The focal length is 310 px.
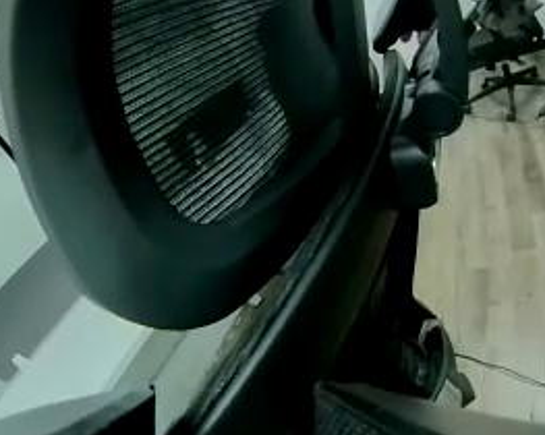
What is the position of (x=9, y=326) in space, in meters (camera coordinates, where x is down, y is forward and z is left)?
(0.357, 0.781, 0.865)

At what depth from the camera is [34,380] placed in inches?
27.70

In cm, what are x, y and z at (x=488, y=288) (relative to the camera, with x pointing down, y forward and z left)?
(25.7, 108.1, -82.5)

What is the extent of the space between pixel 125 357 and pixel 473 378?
1.032 metres

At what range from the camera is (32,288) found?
2.864ft

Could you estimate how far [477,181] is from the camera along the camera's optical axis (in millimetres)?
1557

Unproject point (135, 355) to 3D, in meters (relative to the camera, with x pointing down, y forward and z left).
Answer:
(0.302, 0.600, 0.293)

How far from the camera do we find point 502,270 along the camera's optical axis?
3.635ft

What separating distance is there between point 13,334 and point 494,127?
2721mm

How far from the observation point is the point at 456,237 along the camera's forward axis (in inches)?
53.25

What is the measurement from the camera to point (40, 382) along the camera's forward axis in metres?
0.675

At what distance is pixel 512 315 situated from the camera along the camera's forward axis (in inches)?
37.41

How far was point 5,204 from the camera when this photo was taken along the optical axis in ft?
3.374

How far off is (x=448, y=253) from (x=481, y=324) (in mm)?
378

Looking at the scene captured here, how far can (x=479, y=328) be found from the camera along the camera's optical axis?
0.981 metres
